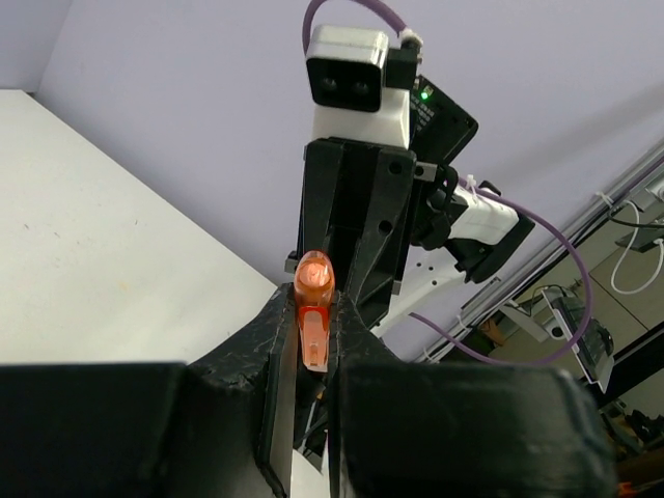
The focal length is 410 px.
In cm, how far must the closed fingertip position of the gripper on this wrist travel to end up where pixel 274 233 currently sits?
72.9

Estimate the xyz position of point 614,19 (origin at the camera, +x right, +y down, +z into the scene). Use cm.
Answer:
(44.6, -36.9, 63.7)

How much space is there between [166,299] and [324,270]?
572 mm

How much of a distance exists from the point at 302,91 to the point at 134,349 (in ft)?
1.715

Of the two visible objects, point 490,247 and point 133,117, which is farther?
point 133,117

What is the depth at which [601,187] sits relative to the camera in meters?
0.731

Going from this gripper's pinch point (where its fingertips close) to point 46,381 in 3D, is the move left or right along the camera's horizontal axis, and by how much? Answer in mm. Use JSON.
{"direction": "left", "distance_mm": 18}

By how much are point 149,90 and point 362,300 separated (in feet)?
2.529

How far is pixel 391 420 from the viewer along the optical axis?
0.032m

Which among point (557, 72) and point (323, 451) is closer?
point (323, 451)

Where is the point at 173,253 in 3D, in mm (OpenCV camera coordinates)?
(-282, 1, 726)

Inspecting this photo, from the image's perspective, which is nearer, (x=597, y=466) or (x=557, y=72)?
(x=597, y=466)

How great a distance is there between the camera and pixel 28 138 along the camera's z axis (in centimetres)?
69.9

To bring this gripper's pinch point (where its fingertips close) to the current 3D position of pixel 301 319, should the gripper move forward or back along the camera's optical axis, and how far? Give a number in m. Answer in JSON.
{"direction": "back", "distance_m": 0.022}

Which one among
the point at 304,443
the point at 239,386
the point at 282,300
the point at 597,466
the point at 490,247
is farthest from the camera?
the point at 304,443

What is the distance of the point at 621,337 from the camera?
319.0 centimetres

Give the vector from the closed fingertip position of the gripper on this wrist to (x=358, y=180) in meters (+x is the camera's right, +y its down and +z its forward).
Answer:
(0.021, -0.059, 0.089)

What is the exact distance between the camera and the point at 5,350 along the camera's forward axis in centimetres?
42.5

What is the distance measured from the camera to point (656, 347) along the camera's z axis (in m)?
3.081

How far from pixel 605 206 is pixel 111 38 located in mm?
972

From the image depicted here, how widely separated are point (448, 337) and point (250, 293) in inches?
16.78

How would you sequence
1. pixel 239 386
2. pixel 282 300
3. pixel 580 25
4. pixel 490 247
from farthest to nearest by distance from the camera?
pixel 580 25
pixel 490 247
pixel 282 300
pixel 239 386

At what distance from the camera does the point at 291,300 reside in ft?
0.423

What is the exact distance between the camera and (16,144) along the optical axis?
669mm

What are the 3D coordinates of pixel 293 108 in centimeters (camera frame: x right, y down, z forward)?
(-7.3, -27.3, 76.9)

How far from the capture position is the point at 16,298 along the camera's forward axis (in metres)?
0.474

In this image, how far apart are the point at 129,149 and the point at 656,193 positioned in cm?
100.4
